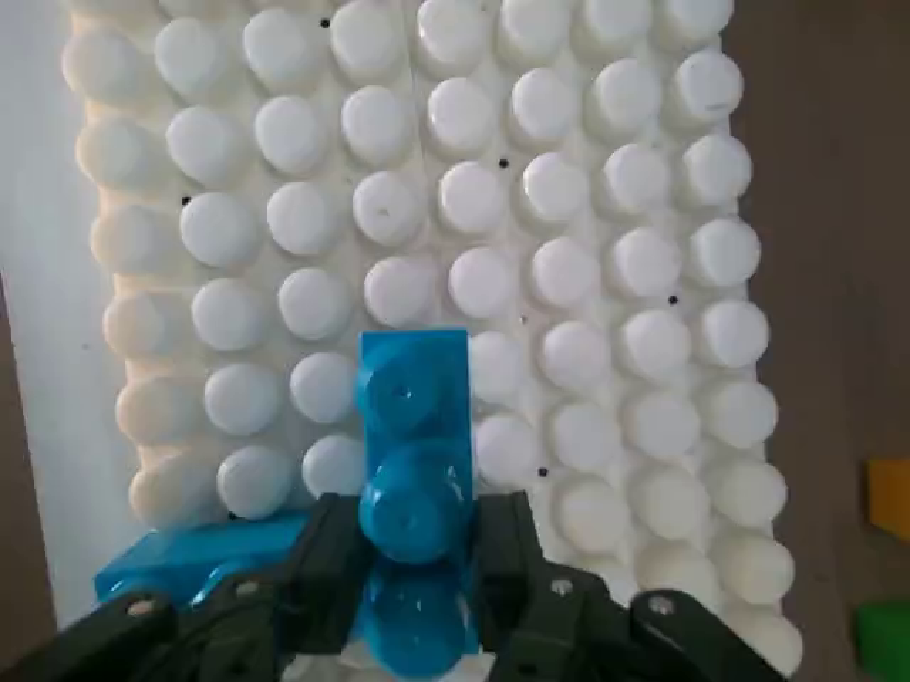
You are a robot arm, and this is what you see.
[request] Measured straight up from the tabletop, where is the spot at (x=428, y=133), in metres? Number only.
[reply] 0.024
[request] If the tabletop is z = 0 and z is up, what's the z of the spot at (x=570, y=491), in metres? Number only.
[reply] 0.028
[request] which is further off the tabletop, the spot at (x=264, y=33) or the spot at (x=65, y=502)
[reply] spot at (x=264, y=33)
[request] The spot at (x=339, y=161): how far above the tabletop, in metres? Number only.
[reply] 0.022
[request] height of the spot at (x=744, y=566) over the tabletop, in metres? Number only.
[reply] 0.034
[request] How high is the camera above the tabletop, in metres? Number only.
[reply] 0.232
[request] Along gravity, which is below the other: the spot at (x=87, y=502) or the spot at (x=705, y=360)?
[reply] spot at (x=87, y=502)
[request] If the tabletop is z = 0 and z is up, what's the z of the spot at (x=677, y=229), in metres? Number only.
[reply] 0.030
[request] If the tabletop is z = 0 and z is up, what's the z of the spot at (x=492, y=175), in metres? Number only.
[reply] 0.029
